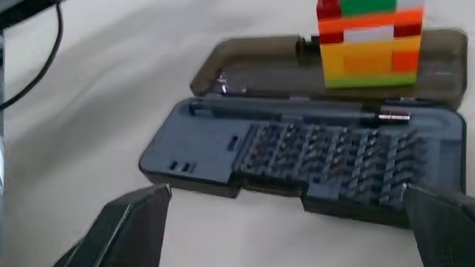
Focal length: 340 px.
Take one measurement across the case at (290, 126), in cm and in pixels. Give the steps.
Real size ≈ 20.8 cm
Edge pixels: (162, 126), (465, 128)
Size in the image = √((465 - 162)² + (128 - 126)²) = 303 px
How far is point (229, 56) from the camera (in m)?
0.320
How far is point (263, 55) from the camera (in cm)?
31.0
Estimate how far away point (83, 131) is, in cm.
32.2
